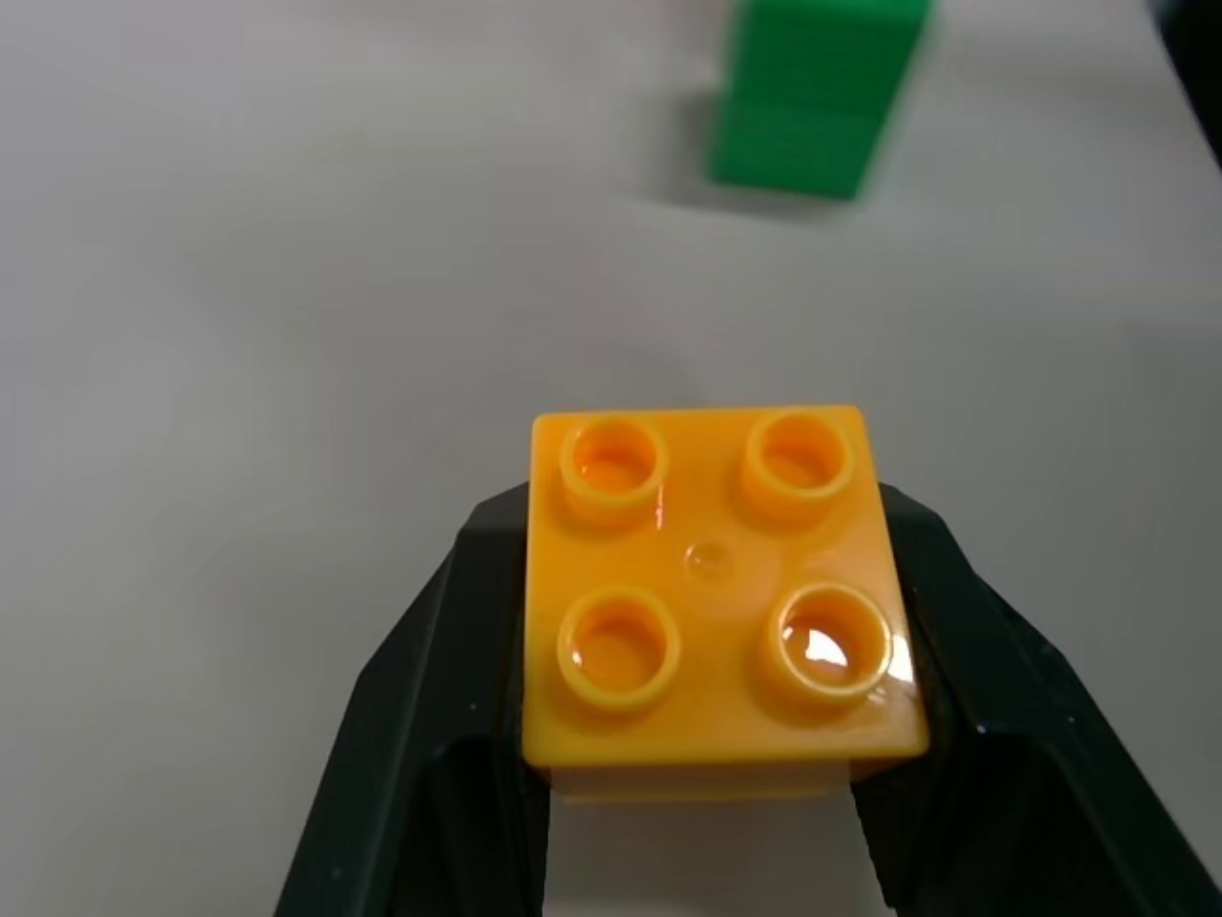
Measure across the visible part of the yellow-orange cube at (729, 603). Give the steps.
Physical size ≈ 3.4 cm
Endpoints: (527, 607), (901, 600)
Apparent size = √((901 - 527)² + (607 - 600)²) = 374 px
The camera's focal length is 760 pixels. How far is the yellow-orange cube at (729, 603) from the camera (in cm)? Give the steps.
Distance from the camera = focal length · physical size / apparent size = 760 · 3.4 / 374 = 6.9 cm
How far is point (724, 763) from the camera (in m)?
0.062
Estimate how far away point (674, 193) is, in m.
0.146
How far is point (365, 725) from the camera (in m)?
0.062
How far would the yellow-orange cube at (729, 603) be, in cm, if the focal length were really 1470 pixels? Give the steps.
Distance from the camera = focal length · physical size / apparent size = 1470 · 3.4 / 374 = 13.4 cm
